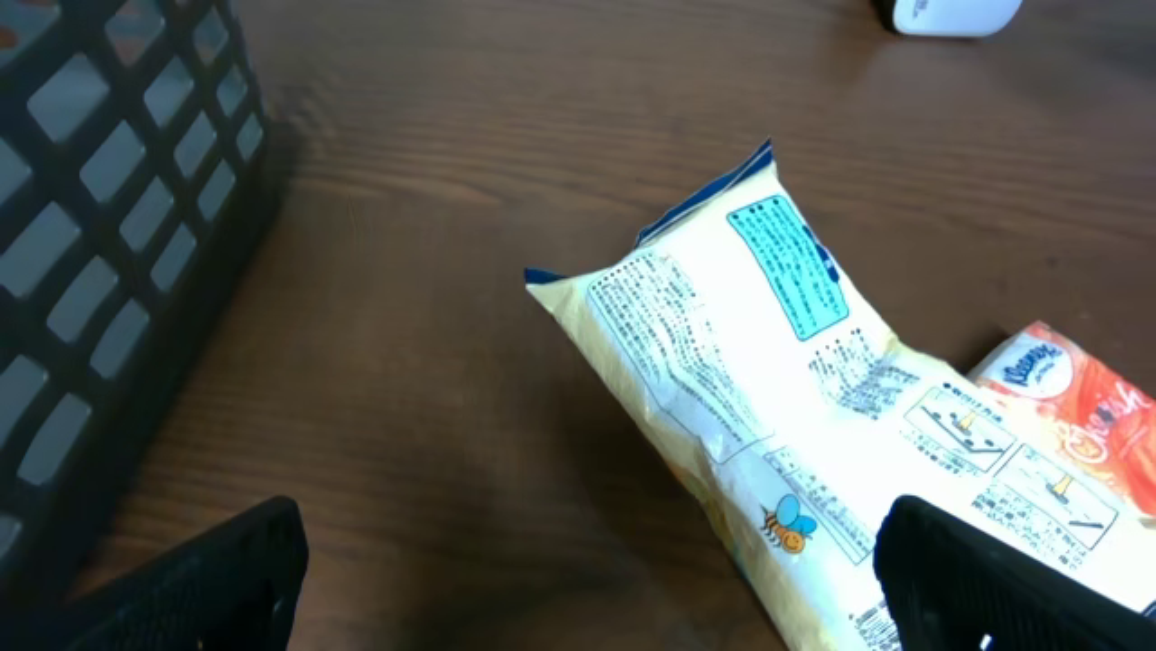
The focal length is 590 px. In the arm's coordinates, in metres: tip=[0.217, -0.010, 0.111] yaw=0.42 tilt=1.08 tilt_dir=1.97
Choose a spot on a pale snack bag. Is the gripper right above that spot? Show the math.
Pale snack bag: at (779, 362)
Going straight down, the gripper lands at: (560, 637)
Error right in the picture ≈ 0.075 m
Error up in the picture ≈ 0.084 m
Picture right, in the arm's axes = (cos(yaw), sin(yaw)) = (cos(0.42), sin(0.42)) = (0.913, 0.408)
Picture up, in the arm's axes = (-sin(yaw), cos(yaw)) = (-0.408, 0.913)
Move = error right × picture right + error up × picture up = 0.075 × (0.913, 0.408) + 0.084 × (-0.408, 0.913) = (0.034, 0.107) m
Target = tip + move = (0.217, -0.010) + (0.034, 0.107) = (0.251, 0.097) m
Length of the move = √(0.034² + 0.107²) = 0.112 m
Lined up (within 0.02 m)? 0.112 ≥ 0.02, so no
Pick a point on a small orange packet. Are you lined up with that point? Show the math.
Small orange packet: at (1068, 389)
Going straight down, the gripper lands at: (560, 637)
Error right in the picture ≈ 0.192 m
Error up in the picture ≈ 0.084 m
Picture right, in the arm's axes = (cos(yaw), sin(yaw)) = (cos(0.42), sin(0.42)) = (0.913, 0.408)
Picture up, in the arm's axes = (-sin(yaw), cos(yaw)) = (-0.408, 0.913)
Move = error right × picture right + error up × picture up = 0.192 × (0.913, 0.408) + 0.084 × (-0.408, 0.913) = (0.141, 0.155) m
Target = tip + move = (0.217, -0.010) + (0.141, 0.155) = (0.358, 0.145) m
Length of the move = √(0.141² + 0.155²) = 0.210 m
Lined up (within 0.02 m)? 0.210 ≥ 0.02, so no
